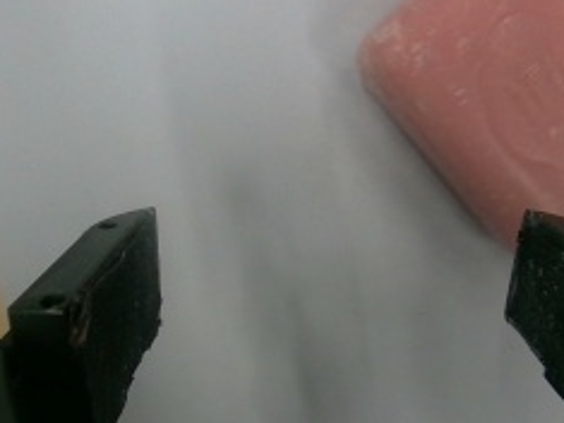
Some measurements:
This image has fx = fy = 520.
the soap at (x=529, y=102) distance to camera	5 inches
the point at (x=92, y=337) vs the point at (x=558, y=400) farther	The point at (x=558, y=400)
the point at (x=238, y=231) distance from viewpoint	6 inches
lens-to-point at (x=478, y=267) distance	7 inches
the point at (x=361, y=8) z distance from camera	6 inches
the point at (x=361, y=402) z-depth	7 inches
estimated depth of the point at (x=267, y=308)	6 inches
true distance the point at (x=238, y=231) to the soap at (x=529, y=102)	3 inches
